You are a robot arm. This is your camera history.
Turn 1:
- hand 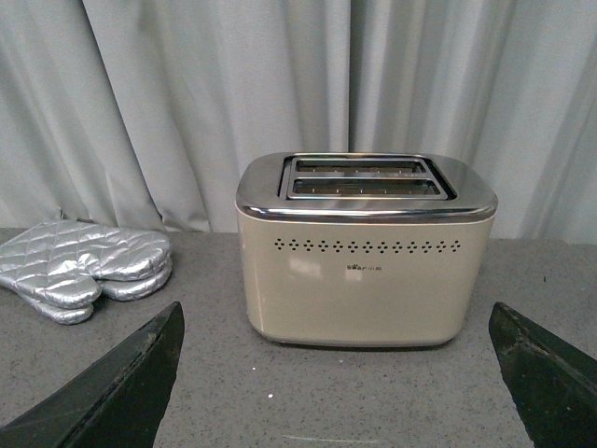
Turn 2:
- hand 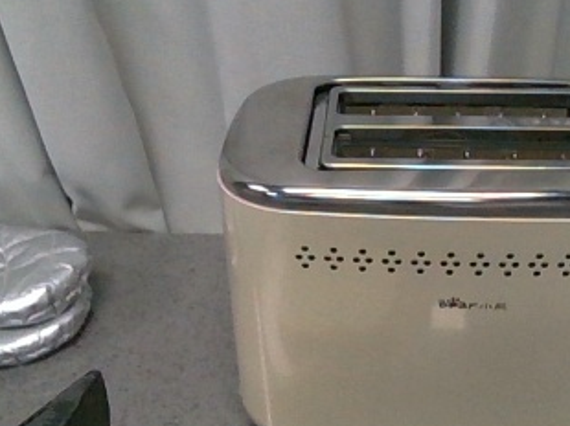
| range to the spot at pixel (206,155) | 61.7 cm |
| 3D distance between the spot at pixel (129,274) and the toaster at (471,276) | 33.1 cm |
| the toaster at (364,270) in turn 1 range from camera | 34.9 cm |
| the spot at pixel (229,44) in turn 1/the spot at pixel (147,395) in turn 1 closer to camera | the spot at pixel (147,395) in turn 1 |
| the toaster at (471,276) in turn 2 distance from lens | 33.3 cm |
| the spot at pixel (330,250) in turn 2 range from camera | 33.6 cm |
